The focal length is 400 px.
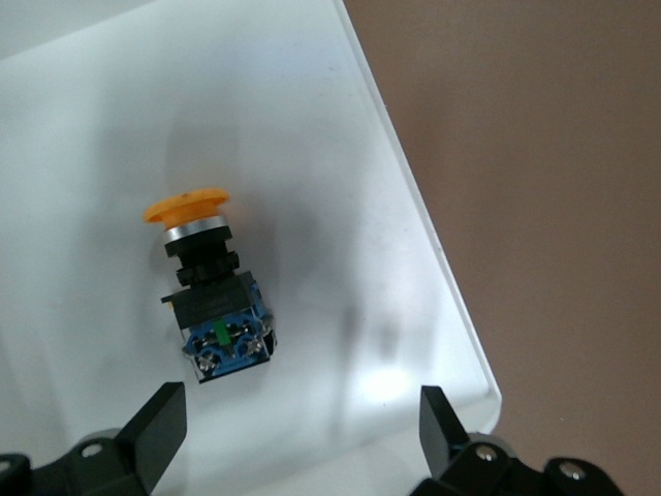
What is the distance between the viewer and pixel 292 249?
0.203m

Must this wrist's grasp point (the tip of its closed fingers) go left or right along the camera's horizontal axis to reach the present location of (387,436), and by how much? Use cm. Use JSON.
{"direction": "right", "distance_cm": 3.8}

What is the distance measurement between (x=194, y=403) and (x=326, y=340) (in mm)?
74

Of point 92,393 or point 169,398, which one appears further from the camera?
point 92,393

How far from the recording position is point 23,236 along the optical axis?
204 mm

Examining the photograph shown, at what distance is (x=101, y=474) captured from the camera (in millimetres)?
97

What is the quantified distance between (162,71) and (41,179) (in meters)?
0.084

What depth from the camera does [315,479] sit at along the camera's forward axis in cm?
20.0

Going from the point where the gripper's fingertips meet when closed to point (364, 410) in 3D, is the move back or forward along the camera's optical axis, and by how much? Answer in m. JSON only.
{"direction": "forward", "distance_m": 0.037}

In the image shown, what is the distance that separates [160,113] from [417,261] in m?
0.153

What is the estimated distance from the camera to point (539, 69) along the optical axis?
0.402 m

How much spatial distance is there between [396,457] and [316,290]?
0.304ft

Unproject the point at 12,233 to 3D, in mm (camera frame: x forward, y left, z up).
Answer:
(204, 165, 9)

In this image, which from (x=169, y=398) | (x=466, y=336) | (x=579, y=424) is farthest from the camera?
(x=579, y=424)

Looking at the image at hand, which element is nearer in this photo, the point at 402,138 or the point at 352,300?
the point at 352,300

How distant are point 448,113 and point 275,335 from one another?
315mm

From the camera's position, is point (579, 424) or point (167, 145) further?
point (579, 424)

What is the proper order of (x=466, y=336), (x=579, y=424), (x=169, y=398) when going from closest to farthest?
(x=169, y=398) → (x=466, y=336) → (x=579, y=424)

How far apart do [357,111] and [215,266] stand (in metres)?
0.105

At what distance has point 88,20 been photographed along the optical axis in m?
0.204

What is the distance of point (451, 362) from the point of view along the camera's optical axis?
200 millimetres

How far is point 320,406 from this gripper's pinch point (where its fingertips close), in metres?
0.042

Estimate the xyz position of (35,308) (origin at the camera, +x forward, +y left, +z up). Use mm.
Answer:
(203, 153, -30)

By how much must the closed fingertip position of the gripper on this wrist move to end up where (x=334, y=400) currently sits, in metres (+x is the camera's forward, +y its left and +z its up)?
(0.037, -0.011, -0.016)

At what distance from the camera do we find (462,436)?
0.377ft

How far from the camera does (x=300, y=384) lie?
7.92 inches

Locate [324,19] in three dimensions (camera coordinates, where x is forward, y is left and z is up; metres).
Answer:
(0.206, 0.004, 0.119)
